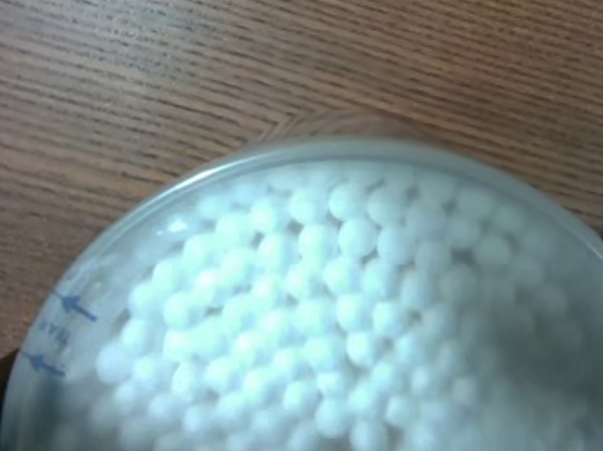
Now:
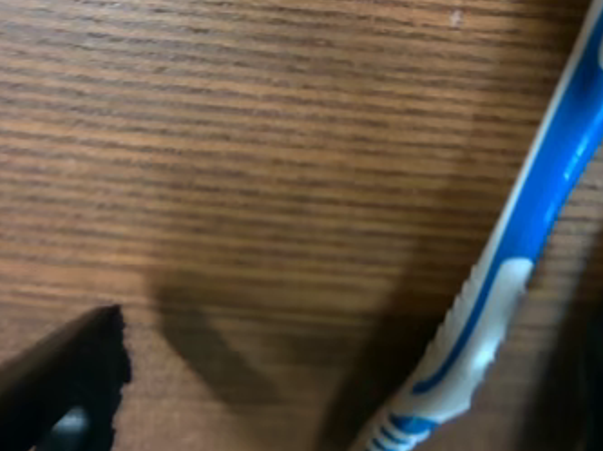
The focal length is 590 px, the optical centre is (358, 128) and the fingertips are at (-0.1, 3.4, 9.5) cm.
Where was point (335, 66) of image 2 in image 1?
[555, 135]
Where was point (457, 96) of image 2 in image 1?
out of view
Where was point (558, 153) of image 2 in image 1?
out of view
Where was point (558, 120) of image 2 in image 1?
out of view
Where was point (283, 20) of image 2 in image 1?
[531, 102]
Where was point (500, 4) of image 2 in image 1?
out of view
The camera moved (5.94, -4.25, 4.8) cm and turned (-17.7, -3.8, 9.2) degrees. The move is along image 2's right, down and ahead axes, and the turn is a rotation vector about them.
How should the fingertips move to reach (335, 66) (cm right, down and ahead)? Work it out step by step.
Match in image 1: (555, 135)
Lens distortion: small
Corrected for the turn = (555, 135) rotated by (17.7, 3.8, -9.2) degrees = (595, -93)
Parallax in x = 595 - 335 = 260 px
Pixels from centre = 595 - 358 = 237 px
Depth = (focal length * move right - pixels from centre * move ahead) / parallax = (590 * 5.94 - 237 * 4.8) / 260 = (3504.6 - 1137.6) / 260 = 2367 / 260 = 9.1 cm
Right of the camera = (x - centre x) * depth / focal length = (335 - 358) * 9.1 / 590 = -0.4 cm
Down from the camera = (y - centre y) * depth / focal length = (66 - 128) * 9.1 / 590 = -1.0 cm
From the fingertips = (right, down, depth) - fingertips = (-0.4, -1.0, 9.1) - (-0.1, 3.4, 9.5) = (-0.3, -4.4, -0.4) cm
Between the fingers? no
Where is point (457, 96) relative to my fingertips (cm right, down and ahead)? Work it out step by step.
Match in image 1: out of view, so can't triangulate
Depth ≈ 9.3 cm
Right of the camera = (x - centre x) * depth / focal length = (457 - 358) * 9.3 / 590 = 1.6 cm
Down from the camera = (y - centre y) * depth / focal length = (96 - 128) * 9.3 / 590 = -0.5 cm
From the fingertips = (right, down, depth) - fingertips = (1.6, -0.5, 9.3) - (-0.1, 3.4, 9.5) = (1.7, -3.9, -0.2) cm
Between the fingers? no
